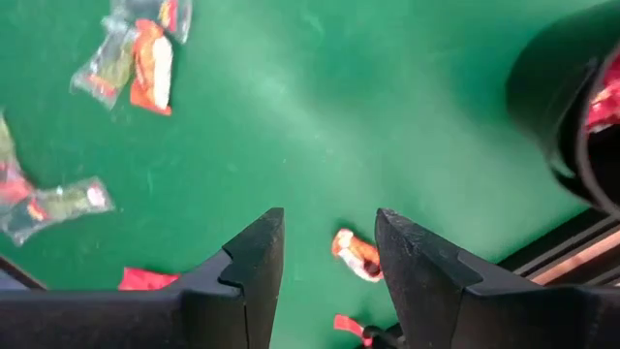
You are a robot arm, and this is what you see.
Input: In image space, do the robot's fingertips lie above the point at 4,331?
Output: yes
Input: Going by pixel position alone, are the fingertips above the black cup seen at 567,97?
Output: no
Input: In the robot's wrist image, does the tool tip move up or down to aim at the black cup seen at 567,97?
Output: up
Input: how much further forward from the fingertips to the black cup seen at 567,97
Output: approximately 75 mm
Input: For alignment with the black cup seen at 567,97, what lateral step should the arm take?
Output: right: 127 mm
